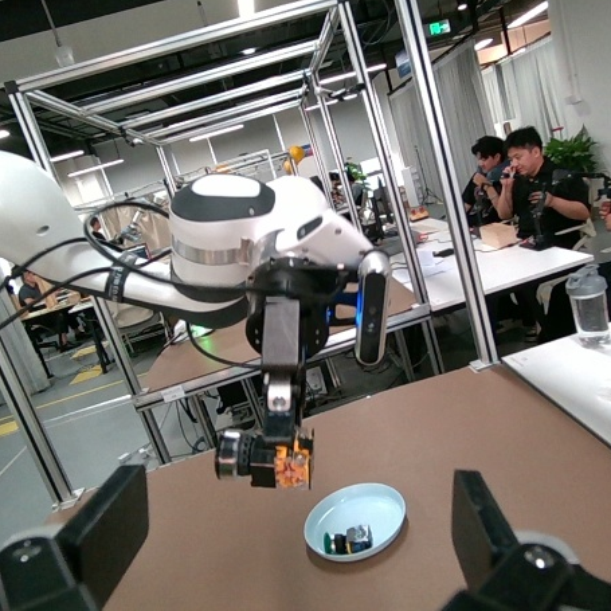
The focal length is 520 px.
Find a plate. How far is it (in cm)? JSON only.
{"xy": [364, 504], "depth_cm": 95.7}
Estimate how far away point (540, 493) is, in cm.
87.5
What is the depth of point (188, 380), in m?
1.98
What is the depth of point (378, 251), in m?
0.59
